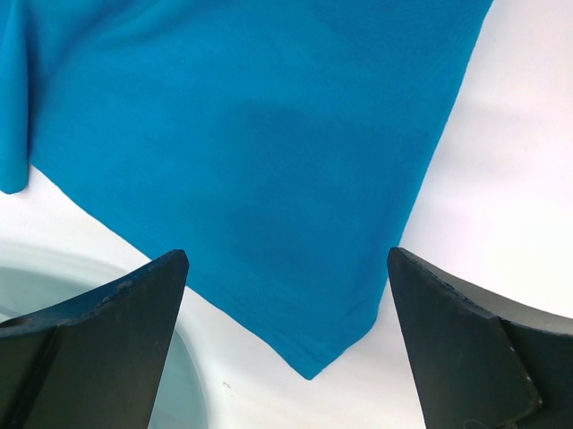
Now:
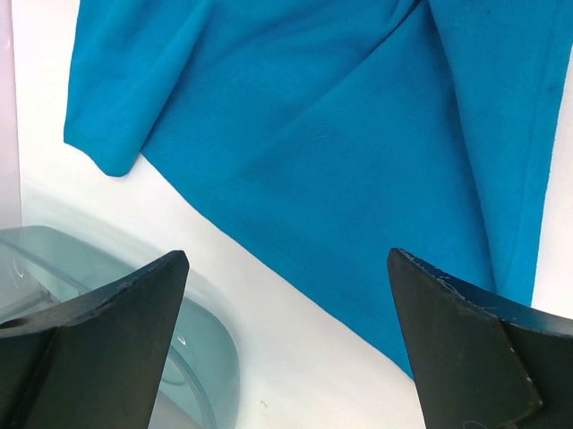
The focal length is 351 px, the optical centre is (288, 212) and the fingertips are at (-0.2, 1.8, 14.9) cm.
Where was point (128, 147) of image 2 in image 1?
[12, 161]
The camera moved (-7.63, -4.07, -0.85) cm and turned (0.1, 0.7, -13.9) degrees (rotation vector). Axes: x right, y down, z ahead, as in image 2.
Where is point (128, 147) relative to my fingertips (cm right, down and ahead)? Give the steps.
Match in image 1: (12, 161)
Lens distortion: small
Corrected for the turn = (12, 161) rotated by (-0.1, -0.7, 13.9) degrees = (26, 95)
Parallax in x = 26 - 128 = -102 px
Pixels from centre = 26 - 288 = -262 px
Depth = (focal length * move right - pixels from centre * move ahead) / parallax = (351 * (-7.63) - (-262) * (-0.85)) / (-102) = (-2678.13 - 222.7) / (-102) = -2900.83 / (-102) = 28.4 cm
Right of the camera ~ -13.1 cm
Down from the camera ~ -5.3 cm
From the fingertips = (right, down, depth) - fingertips = (-13.1, -5.3, 28.4) - (-0.2, 1.8, 14.9) = (-12.9, -7.1, 13.5) cm
Between the fingers? no
